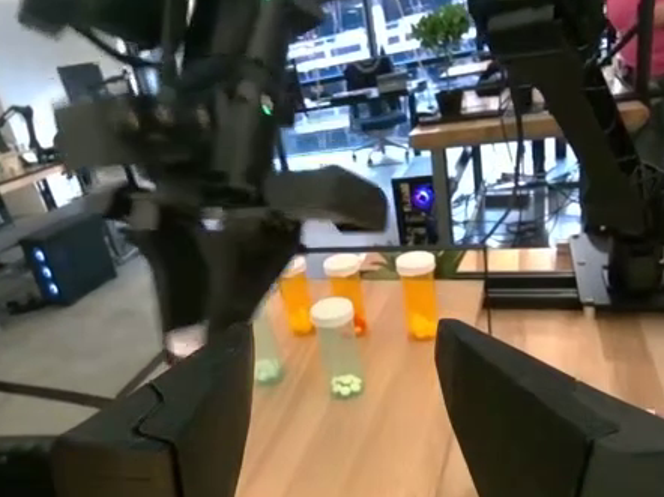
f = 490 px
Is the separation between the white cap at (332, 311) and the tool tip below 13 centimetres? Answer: No
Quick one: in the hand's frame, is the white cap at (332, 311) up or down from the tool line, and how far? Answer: Down by 7.5 centimetres
